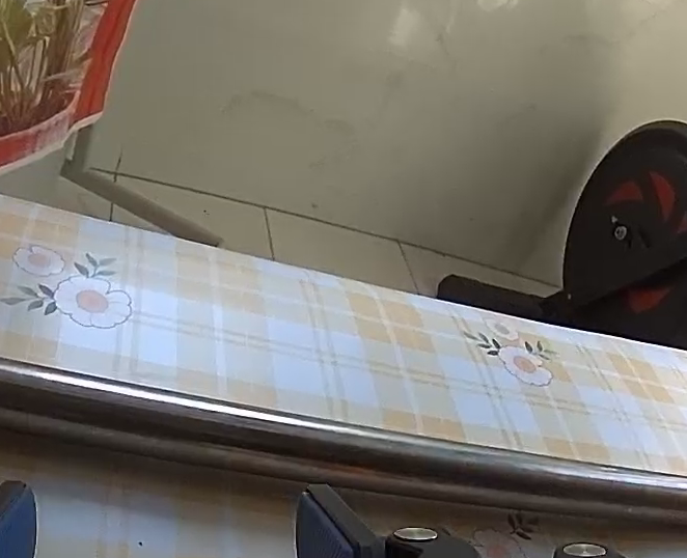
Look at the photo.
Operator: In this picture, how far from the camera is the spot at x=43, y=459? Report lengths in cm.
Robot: Somewhere near 27.7 centimeters.
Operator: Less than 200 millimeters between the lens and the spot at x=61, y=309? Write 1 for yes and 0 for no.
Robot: 0
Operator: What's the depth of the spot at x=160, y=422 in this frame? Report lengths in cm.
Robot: I'd estimate 28.9 centimeters.
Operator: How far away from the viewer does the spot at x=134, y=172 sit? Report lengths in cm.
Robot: Looks like 139.8 centimeters.
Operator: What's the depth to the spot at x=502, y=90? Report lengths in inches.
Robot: Roughly 58.5 inches from the viewpoint.
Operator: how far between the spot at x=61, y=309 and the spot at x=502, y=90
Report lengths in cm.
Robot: Best guess: 128.1 centimeters.
